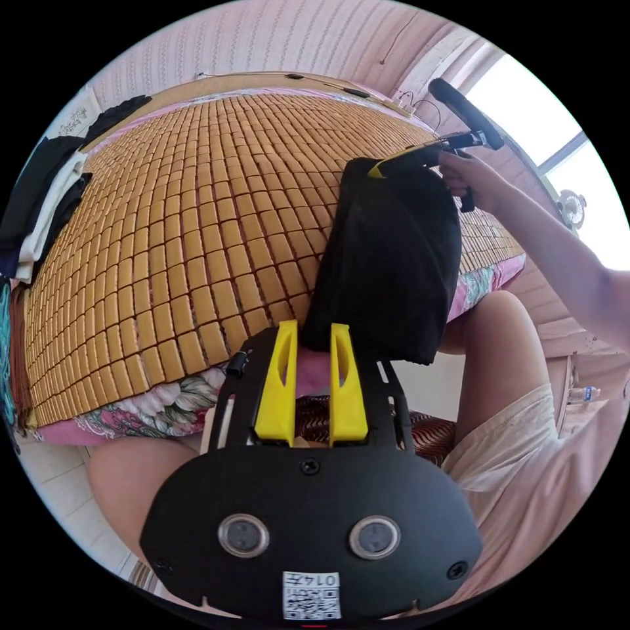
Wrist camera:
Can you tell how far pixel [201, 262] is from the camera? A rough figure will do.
21 centimeters
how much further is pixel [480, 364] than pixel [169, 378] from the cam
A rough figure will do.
14 centimeters
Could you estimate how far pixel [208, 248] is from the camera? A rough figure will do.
21 centimeters
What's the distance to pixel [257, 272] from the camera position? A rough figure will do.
22 centimeters
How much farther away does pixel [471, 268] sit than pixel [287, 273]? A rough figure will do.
12 centimeters
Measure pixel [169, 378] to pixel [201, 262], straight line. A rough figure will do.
15 centimeters
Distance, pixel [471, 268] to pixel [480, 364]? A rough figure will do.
23 centimeters
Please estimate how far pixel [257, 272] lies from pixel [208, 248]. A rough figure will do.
8 centimeters
